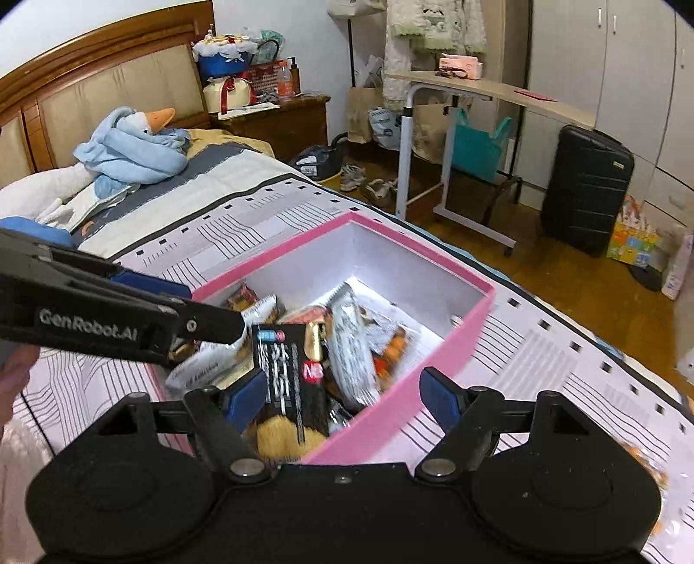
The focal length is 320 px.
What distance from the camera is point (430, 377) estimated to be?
0.399 feet

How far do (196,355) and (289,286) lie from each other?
151 millimetres

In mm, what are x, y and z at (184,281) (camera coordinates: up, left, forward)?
(4, 253, 460)

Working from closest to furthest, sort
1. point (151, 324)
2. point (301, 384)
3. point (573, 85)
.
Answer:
point (151, 324)
point (301, 384)
point (573, 85)

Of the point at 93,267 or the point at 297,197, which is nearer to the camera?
the point at 93,267

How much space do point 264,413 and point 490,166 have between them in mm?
1441

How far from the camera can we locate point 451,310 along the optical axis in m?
0.340

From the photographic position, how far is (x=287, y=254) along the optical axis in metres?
0.360

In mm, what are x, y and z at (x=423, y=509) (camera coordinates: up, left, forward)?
(-38, -13, 44)

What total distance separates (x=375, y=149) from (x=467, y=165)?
2.192 ft

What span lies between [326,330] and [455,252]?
0.323m

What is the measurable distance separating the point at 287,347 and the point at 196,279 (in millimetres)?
284

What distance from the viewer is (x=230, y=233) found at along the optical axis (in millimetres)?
556

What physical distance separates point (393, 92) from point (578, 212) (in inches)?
37.17

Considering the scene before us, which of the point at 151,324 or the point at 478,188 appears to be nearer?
the point at 151,324

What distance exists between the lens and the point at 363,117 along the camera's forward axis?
5.207ft

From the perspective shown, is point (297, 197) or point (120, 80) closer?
point (297, 197)

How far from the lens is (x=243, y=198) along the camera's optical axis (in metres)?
0.675

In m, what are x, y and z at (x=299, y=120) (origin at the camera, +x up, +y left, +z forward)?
(0.646, 0.188, 1.169)

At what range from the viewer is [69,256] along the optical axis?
12.4cm

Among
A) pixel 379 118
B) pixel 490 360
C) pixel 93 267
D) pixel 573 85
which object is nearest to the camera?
pixel 93 267

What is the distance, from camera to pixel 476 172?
4.231ft

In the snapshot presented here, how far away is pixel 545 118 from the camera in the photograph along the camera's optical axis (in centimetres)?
114.5
